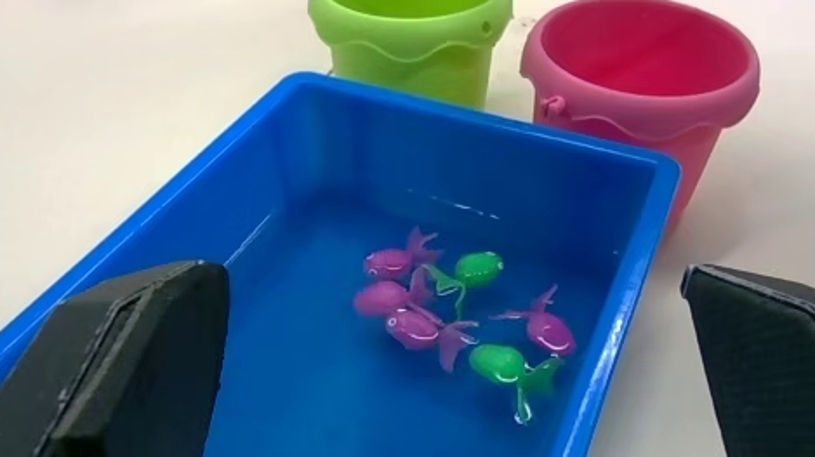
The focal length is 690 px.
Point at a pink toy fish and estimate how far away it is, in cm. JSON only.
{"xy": [393, 263], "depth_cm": 33.6}
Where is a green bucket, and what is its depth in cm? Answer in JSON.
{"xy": [390, 28], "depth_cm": 35.0}
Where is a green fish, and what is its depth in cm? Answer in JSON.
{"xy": [501, 364], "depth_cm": 27.9}
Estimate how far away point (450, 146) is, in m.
0.322
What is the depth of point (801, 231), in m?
0.376
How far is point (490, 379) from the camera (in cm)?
28.2
